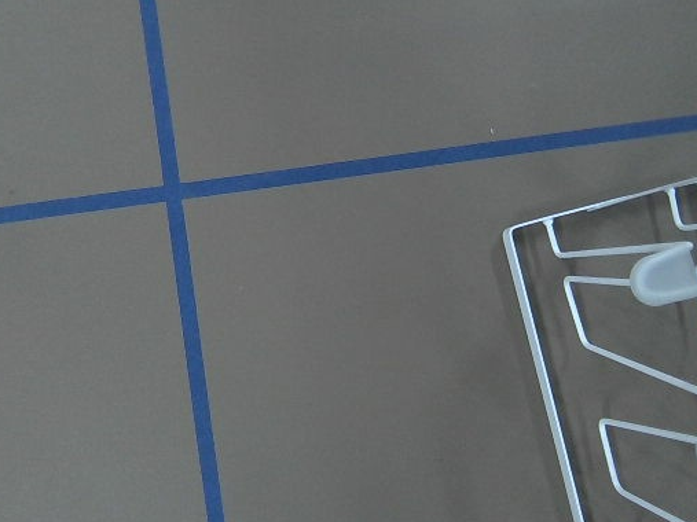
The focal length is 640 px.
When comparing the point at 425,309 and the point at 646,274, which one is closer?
the point at 646,274

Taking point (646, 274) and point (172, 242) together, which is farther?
point (172, 242)

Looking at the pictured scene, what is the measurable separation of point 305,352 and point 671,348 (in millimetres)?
227

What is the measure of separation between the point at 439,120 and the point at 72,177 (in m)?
0.230

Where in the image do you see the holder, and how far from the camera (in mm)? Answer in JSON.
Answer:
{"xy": [547, 386], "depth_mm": 390}

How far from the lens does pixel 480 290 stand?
1.303 ft

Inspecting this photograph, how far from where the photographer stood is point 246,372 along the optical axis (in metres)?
0.389

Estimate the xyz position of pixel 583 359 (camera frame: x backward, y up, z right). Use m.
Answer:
(-0.398, -0.061, 0.145)

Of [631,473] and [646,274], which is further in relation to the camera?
[631,473]

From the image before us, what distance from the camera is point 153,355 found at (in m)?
0.387

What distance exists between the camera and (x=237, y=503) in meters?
0.385

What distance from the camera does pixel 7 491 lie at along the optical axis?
379mm

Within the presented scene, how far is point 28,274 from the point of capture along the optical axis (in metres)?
0.386

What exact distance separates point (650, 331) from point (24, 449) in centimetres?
39.1

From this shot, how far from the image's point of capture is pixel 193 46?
1.303ft

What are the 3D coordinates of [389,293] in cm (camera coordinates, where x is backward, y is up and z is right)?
(-39.5, -2.0, 2.5)

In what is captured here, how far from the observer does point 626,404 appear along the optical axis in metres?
0.398

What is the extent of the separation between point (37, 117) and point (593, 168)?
347 mm
